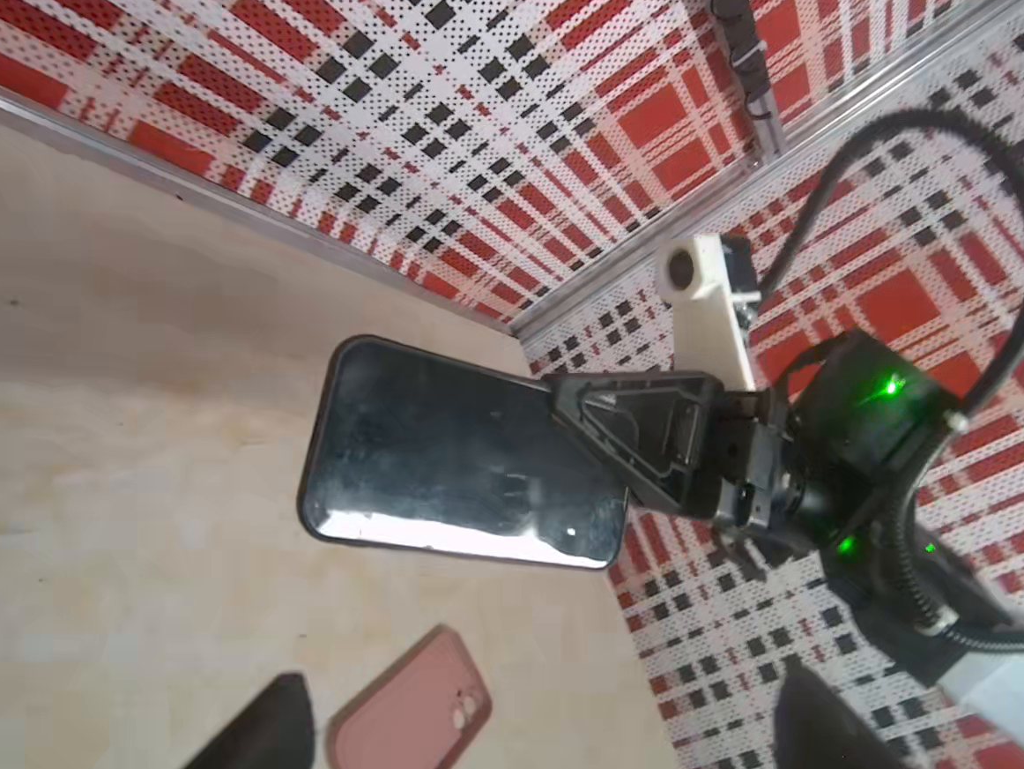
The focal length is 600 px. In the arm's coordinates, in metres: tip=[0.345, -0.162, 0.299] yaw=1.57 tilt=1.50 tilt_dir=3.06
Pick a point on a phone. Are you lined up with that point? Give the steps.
Phone: pixel (447, 466)
Where the gripper would land, going straight down: below the picture
Gap right in the picture ≈ 0.027 m
Gap up in the picture ≈ 0.129 m
Picture right, in the arm's axes = (cos(yaw), sin(yaw)) = (cos(1.57), sin(1.57)) = (0.001, 1.000)
Picture up, in the arm's axes = (-sin(yaw), cos(yaw)) = (-1.000, 0.001)
Move = gap right × picture right + gap up × picture up = 0.027 × (0.001, 1.000) + 0.129 × (-1.000, 0.001) = (-0.129, 0.027) m
New position = tip + move = (0.345, -0.162) + (-0.129, 0.027) = (0.216, -0.135) m
Distance to move = √((-0.129)² + 0.027²) = 0.132 m
Lined up (within 0.02 m)? 0.132 ≥ 0.02, so no
